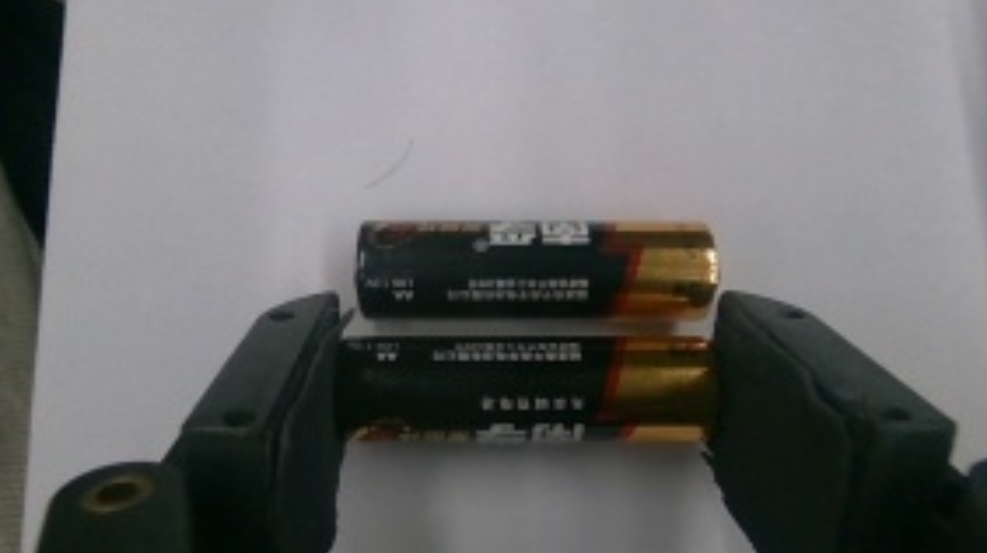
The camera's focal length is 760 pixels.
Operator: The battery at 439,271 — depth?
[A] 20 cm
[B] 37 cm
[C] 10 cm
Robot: [C] 10 cm
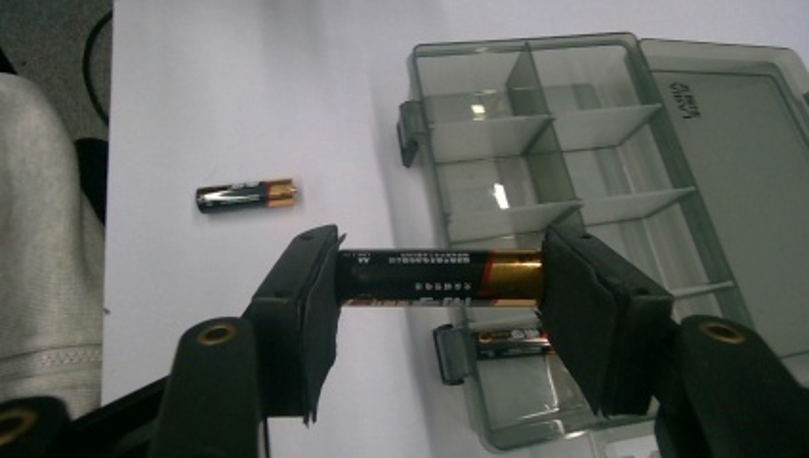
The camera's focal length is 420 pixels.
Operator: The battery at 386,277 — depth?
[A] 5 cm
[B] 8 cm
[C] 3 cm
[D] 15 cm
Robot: [B] 8 cm
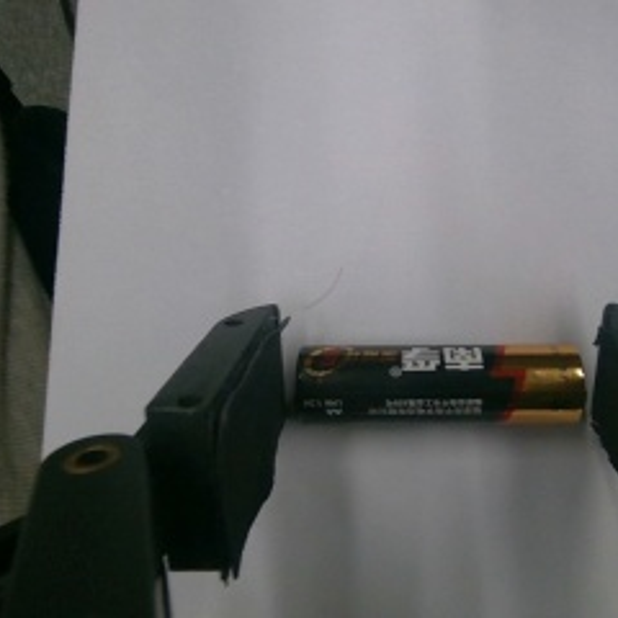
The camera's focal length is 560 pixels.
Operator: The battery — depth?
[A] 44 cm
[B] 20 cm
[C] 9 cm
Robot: [C] 9 cm
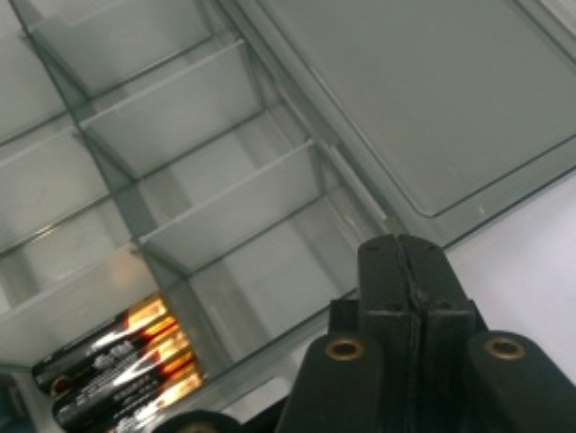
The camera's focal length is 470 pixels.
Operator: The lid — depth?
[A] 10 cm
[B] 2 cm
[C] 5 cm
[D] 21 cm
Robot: [D] 21 cm
